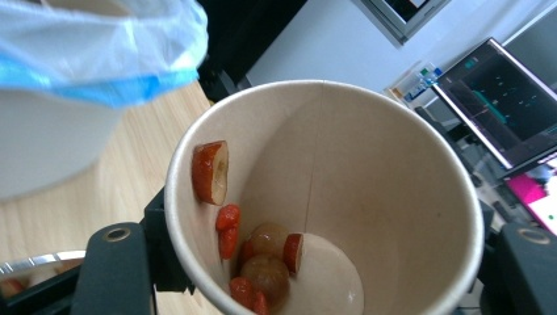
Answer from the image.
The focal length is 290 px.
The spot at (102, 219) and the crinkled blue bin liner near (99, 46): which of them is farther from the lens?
spot at (102, 219)
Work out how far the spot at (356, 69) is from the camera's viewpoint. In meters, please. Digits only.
1.45
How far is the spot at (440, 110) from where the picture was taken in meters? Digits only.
1.79
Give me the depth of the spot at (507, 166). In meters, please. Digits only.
1.38
